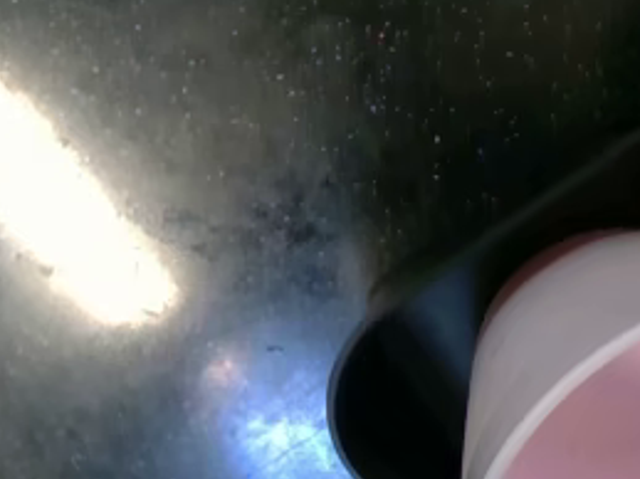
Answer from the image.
Input: Pixel 421,16 is how far from the camera? In centimetres, please. A rough figure will do.
Output: ~16 centimetres
Input: Give me the depth of pixel 344,290. In centimetres, please. A rough figure will do.
Output: ~17 centimetres
Input: Where along the depth axis is pixel 63,346, counting from the camera? In centimetres, please. A rough figure will do.
Output: ~17 centimetres
Input: Estimate how far from the lens pixel 260,208 is. In centimetres, please. A rough figure will do.
Output: ~17 centimetres
Input: How distant is pixel 579,13 from pixel 421,16? In centimetres, please. A rough figure will do.
Output: ~3 centimetres
Input: camera to pixel 579,13 distance pls
In centimetres, please. A rough figure will do.
Output: ~16 centimetres
